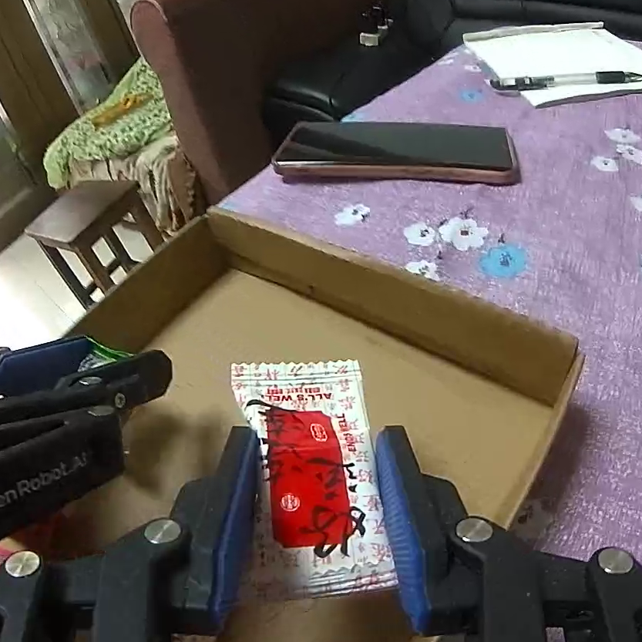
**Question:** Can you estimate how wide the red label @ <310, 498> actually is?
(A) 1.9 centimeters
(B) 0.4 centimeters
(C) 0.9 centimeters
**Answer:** A

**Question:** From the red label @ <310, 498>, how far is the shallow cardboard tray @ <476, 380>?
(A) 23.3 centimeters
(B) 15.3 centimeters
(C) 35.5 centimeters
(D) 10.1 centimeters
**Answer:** D

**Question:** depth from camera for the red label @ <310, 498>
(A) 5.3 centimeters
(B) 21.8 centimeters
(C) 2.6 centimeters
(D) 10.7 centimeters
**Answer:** D

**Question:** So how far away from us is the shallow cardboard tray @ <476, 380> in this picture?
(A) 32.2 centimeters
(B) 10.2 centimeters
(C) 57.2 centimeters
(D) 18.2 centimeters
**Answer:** D

